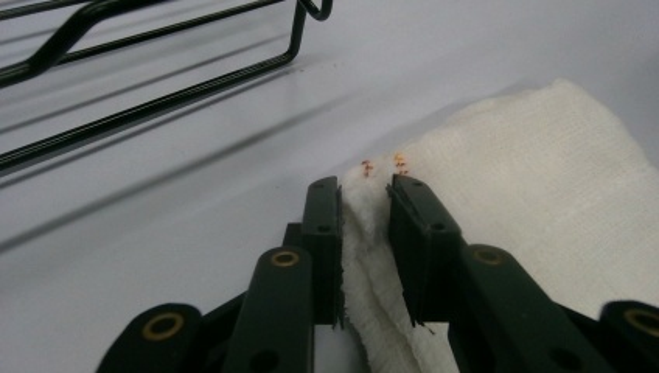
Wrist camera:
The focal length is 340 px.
The point at 261,117 — depth in inches? Just the number.
5.0
what is distance between the point at 642,62 and the white cloth at 536,187
Use inches. Just the number.
6.1
Distance of the white cloth at 536,187 from the lens in inches? Just the number.
4.1
I'd like the distance from the camera to the point at 586,128. Use inches. Just the number.
4.7
